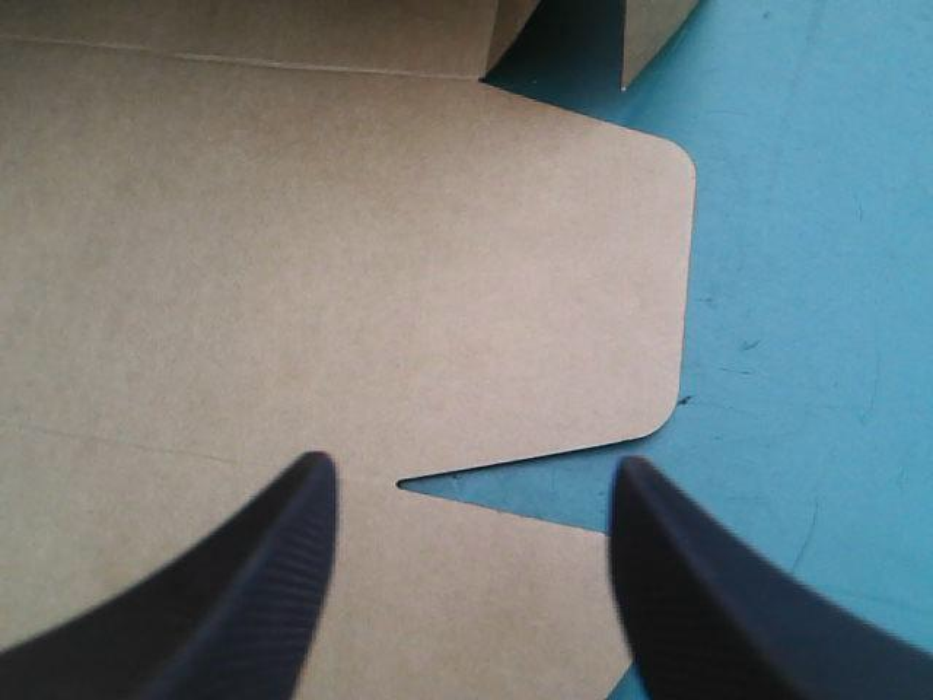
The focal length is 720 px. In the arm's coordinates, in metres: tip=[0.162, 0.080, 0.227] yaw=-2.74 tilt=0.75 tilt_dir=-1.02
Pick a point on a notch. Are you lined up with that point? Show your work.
Notch: at (510, 489)
Where the gripper would land if it went straight down: (514, 554)
Gap right in the picture ≈ -0.001 m
Gap up in the picture ≈ 0.022 m
Picture right, in the arm's axes = (cos(yaw), sin(yaw)) = (cos(-2.74), sin(-2.74)) = (-0.920, -0.391)
Picture up, in the arm's axes = (-sin(yaw), cos(yaw)) = (0.391, -0.920)
Move = gap right × picture right + gap up × picture up = -0.001 × (-0.920, -0.391) + 0.022 × (0.391, -0.920) = (0.010, -0.020) m
New position = tip + move = (0.162, 0.080) + (0.010, -0.020) = (0.172, 0.060) m
Distance to move = √(0.010² + (-0.020)²) = 0.022 m
Lined up (within 0.02 m)? 0.022 ≥ 0.02, so no
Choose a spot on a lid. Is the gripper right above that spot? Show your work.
Lid: at (290, 263)
Where the gripper would land if it went straight down: (514, 554)
Gap right in the picture ≈ -0.092 m
Gap up in the picture ≈ 0.112 m
Picture right, in the arm's axes = (cos(yaw), sin(yaw)) = (cos(-2.74), sin(-2.74)) = (-0.920, -0.391)
Picture up, in the arm's axes = (-sin(yaw), cos(yaw)) = (0.391, -0.920)
Move = gap right × picture right + gap up × picture up = -0.092 × (-0.920, -0.391) + 0.112 × (0.391, -0.920) = (0.128, -0.067) m
New position = tip + move = (0.162, 0.080) + (0.128, -0.067) = (0.290, 0.013) m
Distance to move = √(0.128² + (-0.067)²) = 0.144 m
Lined up (within 0.02 m)? 0.144 ≥ 0.02, so no
